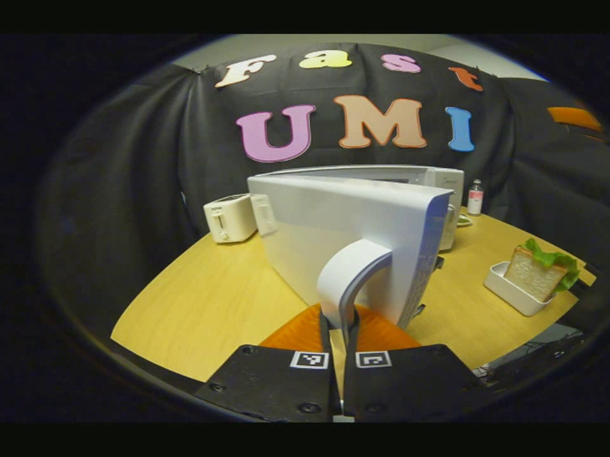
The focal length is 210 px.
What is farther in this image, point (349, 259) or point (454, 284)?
point (454, 284)

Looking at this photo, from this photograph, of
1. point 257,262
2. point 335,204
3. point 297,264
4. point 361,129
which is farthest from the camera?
point 361,129

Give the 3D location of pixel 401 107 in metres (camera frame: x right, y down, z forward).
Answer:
(0.359, -0.568, 0.615)

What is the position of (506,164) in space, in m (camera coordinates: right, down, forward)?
(0.972, -0.391, 0.573)

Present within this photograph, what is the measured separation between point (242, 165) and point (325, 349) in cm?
82.9

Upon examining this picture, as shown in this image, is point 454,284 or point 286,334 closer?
point 286,334

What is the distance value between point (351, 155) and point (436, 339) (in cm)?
74.2

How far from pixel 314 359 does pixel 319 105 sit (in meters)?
0.842

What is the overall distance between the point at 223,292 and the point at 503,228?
35.30 inches

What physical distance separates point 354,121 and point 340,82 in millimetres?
214

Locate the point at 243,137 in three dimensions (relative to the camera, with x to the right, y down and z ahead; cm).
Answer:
(-26.4, -41.4, 72.4)

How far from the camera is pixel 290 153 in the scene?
29.52 inches

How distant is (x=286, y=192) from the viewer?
0.677 feet

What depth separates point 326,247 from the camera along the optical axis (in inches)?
6.58

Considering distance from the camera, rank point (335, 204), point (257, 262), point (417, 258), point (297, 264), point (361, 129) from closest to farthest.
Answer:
point (417, 258)
point (335, 204)
point (297, 264)
point (257, 262)
point (361, 129)

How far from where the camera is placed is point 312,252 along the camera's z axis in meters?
0.195

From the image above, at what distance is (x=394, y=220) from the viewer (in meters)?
0.098

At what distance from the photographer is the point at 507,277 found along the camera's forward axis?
20.9 centimetres

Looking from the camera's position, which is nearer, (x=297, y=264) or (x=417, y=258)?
(x=417, y=258)

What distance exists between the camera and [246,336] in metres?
0.253

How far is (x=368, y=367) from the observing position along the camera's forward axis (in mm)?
61

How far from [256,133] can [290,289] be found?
2.243 feet

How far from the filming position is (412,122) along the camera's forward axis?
2.093 feet
